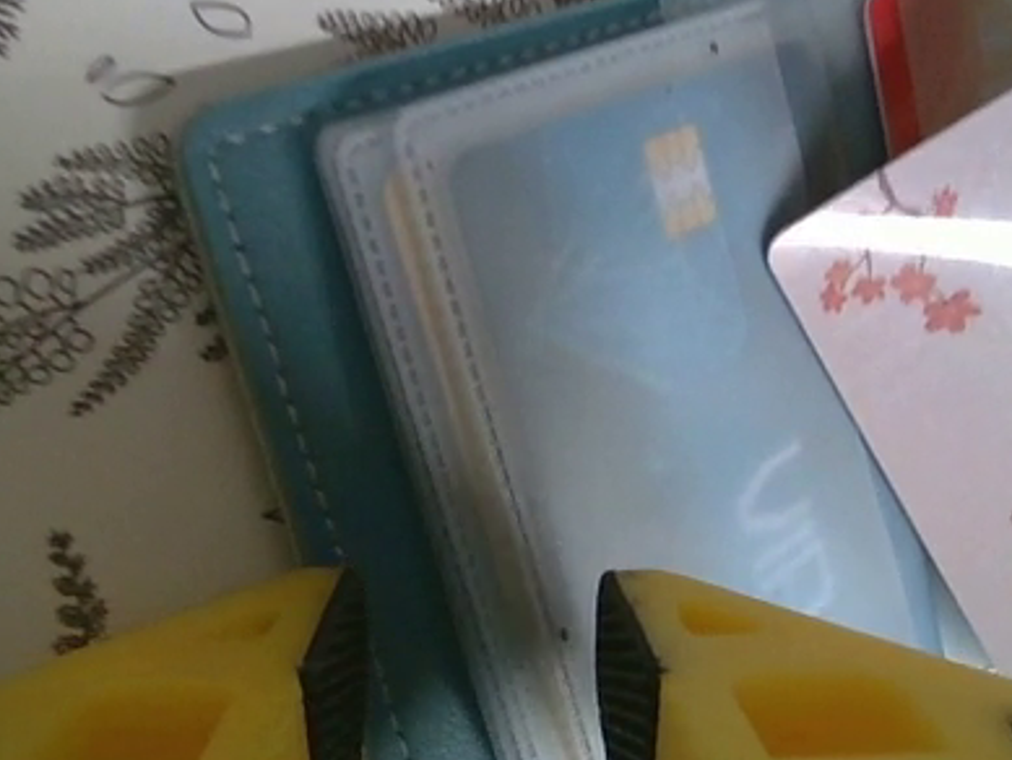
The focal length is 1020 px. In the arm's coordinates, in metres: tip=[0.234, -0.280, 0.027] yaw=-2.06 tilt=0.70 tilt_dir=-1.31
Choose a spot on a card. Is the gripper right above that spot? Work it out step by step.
Card: at (1010, 295)
Going straight down, the gripper lands at: (461, 600)
Offset right in the picture ≈ 0.064 m
Offset up in the picture ≈ 0.027 m
Picture right, in the arm's axes = (cos(yaw), sin(yaw)) = (cos(-2.06), sin(-2.06)) = (-0.470, -0.883)
Picture up, in the arm's axes = (-sin(yaw), cos(yaw)) = (0.883, -0.470)
Move = offset right × picture right + offset up × picture up = 0.064 × (-0.470, -0.883) + 0.027 × (0.883, -0.470) = (-0.006, -0.069) m
New position = tip + move = (0.234, -0.280) + (-0.006, -0.069) = (0.228, -0.349) m
Distance to move = √((-0.006)² + (-0.069)²) = 0.069 m
Lined up (within 0.02 m)? 0.069 ≥ 0.02, so no
